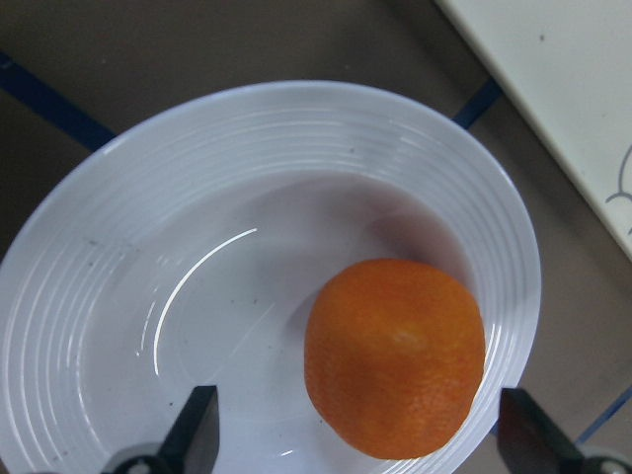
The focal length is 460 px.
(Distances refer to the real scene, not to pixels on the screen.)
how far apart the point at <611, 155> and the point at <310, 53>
It's about 16.1 cm.
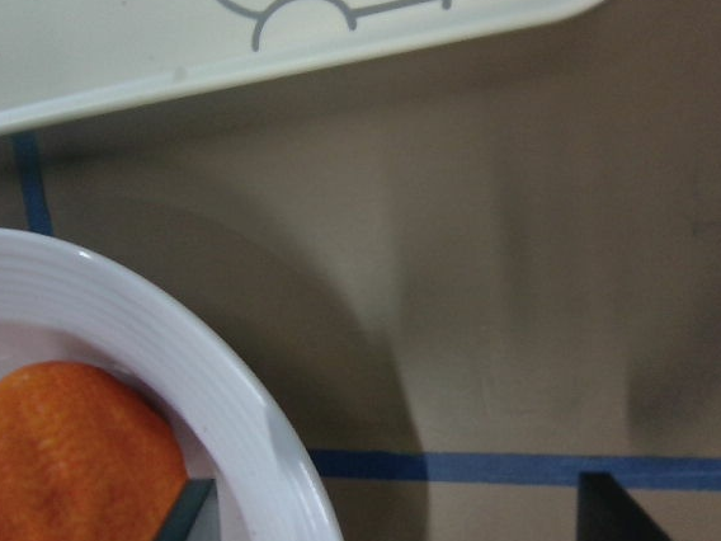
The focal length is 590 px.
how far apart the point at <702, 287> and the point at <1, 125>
It's about 22.1 cm.
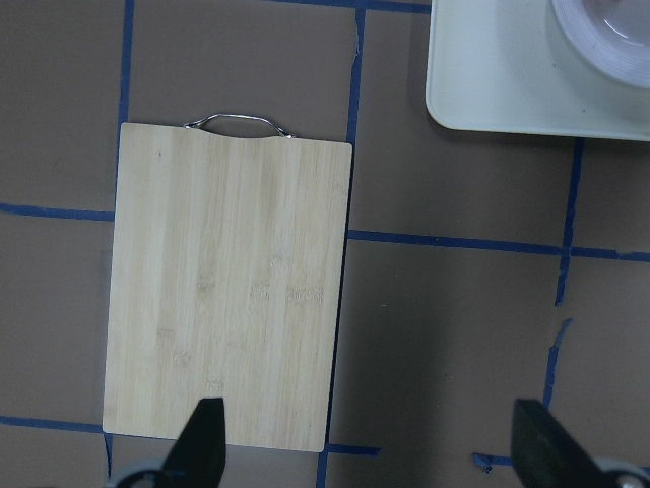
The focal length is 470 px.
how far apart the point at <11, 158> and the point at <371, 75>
It's about 39.2 cm.
